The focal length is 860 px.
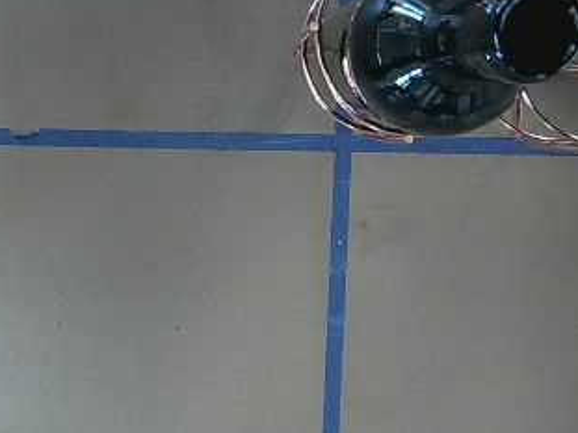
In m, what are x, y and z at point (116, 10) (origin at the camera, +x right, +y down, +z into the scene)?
(-0.097, -0.116, 0.476)

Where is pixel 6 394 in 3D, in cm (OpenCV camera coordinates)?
(-16.6, 10.5, 49.7)

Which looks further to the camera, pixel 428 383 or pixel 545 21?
pixel 428 383

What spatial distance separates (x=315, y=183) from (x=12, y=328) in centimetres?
19.6

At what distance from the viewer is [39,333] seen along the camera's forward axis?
49.4 centimetres

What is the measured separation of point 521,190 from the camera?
0.51 m

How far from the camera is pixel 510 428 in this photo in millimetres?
521

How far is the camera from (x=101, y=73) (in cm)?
48.0

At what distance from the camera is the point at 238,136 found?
49.0cm

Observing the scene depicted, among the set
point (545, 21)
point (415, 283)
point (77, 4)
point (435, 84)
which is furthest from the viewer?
point (415, 283)

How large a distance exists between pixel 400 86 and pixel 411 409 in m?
0.25

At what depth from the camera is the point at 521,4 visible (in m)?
0.24

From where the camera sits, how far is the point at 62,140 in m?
0.48

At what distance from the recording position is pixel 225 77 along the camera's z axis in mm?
485

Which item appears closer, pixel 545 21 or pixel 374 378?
pixel 545 21

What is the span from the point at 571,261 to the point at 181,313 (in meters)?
0.23

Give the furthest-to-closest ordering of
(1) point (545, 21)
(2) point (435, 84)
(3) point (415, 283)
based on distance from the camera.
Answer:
(3) point (415, 283)
(2) point (435, 84)
(1) point (545, 21)

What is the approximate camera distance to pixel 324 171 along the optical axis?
496 mm

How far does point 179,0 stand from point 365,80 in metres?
0.18

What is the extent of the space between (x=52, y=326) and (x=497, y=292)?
0.26m

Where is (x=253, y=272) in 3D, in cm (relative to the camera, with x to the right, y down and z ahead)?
(-2.1, 3.2, 49.9)

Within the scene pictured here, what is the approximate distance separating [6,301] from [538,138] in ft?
1.01

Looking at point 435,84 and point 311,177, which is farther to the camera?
point 311,177
